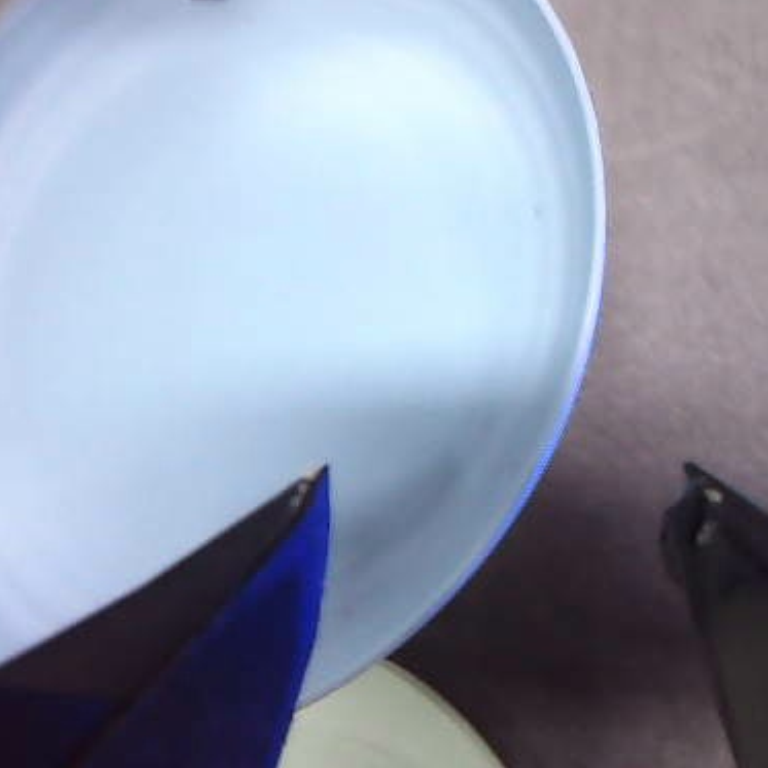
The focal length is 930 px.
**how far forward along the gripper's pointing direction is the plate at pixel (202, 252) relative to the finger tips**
0.118 m forward.

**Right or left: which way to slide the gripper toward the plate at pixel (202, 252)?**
My answer: left.

